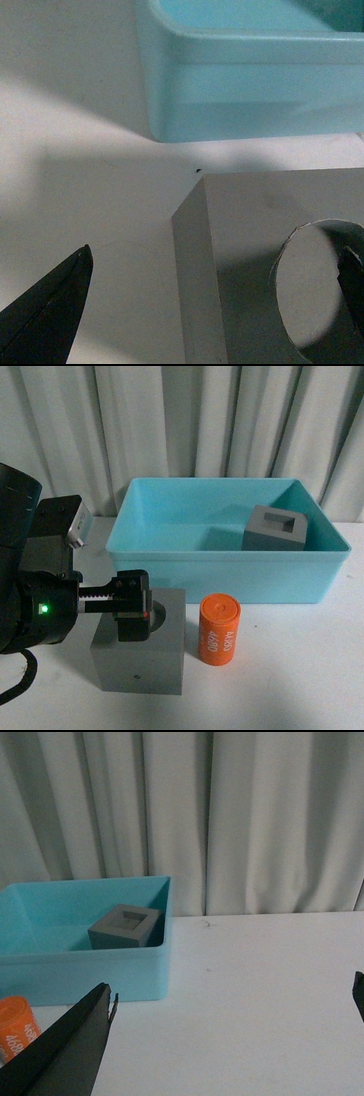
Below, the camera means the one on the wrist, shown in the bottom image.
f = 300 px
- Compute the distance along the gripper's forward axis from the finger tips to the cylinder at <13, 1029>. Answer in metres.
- 0.138m
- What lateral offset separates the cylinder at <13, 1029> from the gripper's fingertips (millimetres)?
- 201mm to the left
